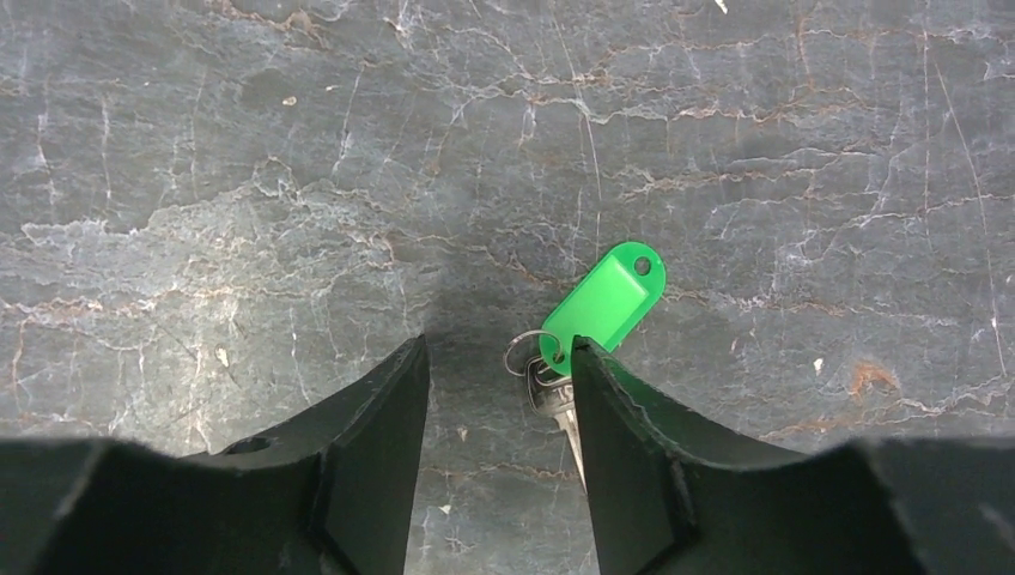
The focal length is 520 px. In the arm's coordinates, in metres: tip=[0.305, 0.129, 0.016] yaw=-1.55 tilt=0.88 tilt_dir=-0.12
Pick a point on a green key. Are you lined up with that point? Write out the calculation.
Green key: pixel (618, 292)
Where the gripper would land, going straight down: (494, 343)
Gap right in the picture: about 0.038 m
Gap up in the picture: about 0.015 m
Picture right, in the arm's axes = (cos(yaw), sin(yaw)) = (cos(-1.55), sin(-1.55)) = (0.021, -1.000)
Picture up, in the arm's axes = (-sin(yaw), cos(yaw)) = (1.000, 0.021)
Move = gap right * picture right + gap up * picture up = 0.038 * (0.021, -1.000) + 0.015 * (1.000, 0.021) = (0.016, -0.038) m
Target = tip + move = (0.305, 0.129) + (0.016, -0.038) = (0.321, 0.091) m
Distance to move = sqrt(0.016^2 + (-0.038)^2) = 0.041 m
Lined up (within 0.02 m)? 0.041 >= 0.02, so no
